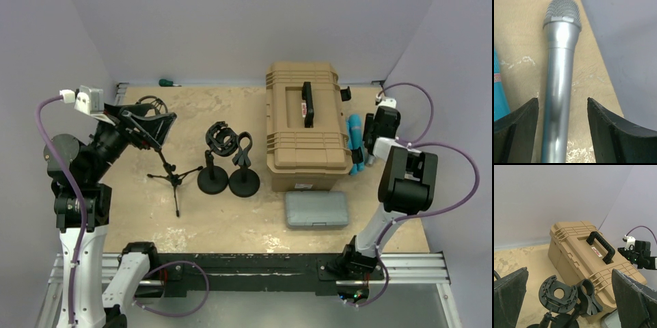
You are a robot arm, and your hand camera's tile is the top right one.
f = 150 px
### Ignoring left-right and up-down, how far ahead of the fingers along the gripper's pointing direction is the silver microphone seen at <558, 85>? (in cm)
Around 3.6 centimeters

